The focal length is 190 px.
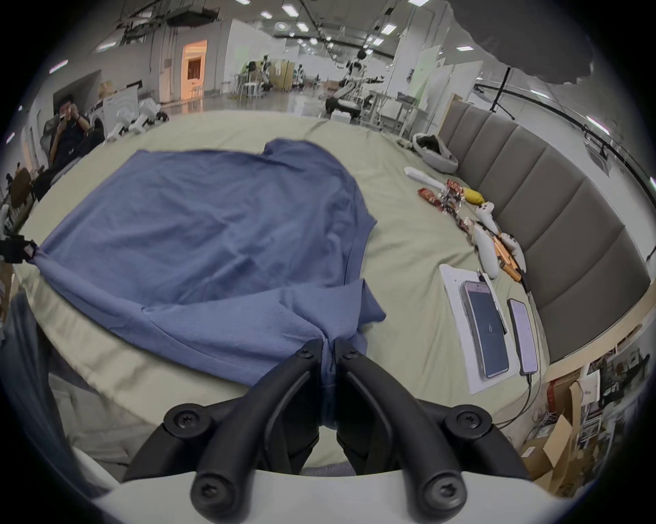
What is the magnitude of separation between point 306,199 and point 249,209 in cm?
9.6

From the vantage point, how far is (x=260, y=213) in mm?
274

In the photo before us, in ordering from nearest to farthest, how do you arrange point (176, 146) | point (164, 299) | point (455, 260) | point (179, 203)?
1. point (164, 299)
2. point (179, 203)
3. point (455, 260)
4. point (176, 146)

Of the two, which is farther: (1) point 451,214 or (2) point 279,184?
(1) point 451,214

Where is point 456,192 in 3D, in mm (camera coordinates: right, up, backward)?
(398, 215, -491)

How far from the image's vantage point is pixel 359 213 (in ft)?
1.052

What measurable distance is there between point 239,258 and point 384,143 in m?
0.744

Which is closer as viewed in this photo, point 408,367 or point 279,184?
point 408,367

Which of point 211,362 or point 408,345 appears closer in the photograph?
point 211,362

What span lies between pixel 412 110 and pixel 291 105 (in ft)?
8.521

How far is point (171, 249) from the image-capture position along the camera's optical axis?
7.88 inches

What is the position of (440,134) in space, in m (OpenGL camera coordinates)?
(0.587, 0.665, -0.754)

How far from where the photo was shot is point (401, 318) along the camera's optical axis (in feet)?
0.718

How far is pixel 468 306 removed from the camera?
9.75 inches

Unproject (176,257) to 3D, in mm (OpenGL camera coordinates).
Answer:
(-189, 6, -197)

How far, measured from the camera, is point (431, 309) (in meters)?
0.235

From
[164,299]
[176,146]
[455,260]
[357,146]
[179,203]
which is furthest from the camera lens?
[357,146]

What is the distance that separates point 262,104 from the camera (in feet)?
10.457

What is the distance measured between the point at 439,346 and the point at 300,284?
19.0 centimetres

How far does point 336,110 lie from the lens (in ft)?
9.564

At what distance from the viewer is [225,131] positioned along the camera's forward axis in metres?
0.494

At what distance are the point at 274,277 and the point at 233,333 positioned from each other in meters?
0.084

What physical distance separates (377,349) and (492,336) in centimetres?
20.6
